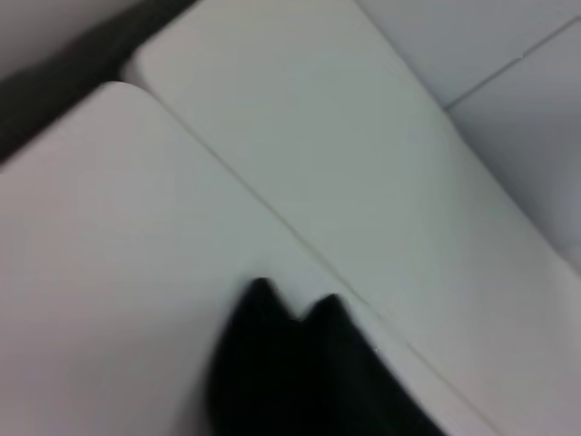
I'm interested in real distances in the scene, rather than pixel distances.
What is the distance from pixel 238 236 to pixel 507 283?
0.47m

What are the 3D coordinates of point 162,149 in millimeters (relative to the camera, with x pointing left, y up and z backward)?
(73, 43, -333)

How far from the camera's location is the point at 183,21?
43.6cm

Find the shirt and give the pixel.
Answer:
[290,372]

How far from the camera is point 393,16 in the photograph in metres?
0.87

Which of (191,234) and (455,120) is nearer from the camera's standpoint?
(191,234)

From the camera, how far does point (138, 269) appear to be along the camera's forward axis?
10.70 inches

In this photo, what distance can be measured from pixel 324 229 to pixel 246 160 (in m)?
0.08

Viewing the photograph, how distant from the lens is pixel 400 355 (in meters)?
0.42

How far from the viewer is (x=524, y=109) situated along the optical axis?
0.91m

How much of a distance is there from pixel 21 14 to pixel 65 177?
13.2 cm

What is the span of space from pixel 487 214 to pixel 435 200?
170 millimetres

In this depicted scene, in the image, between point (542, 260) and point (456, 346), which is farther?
point (542, 260)

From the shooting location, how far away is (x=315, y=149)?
1.609 ft

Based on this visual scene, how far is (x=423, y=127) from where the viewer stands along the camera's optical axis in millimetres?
779

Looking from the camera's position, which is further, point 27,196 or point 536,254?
point 536,254

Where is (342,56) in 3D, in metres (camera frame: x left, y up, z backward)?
(-0.072, 0.201, -0.680)

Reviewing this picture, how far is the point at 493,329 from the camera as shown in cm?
58.1
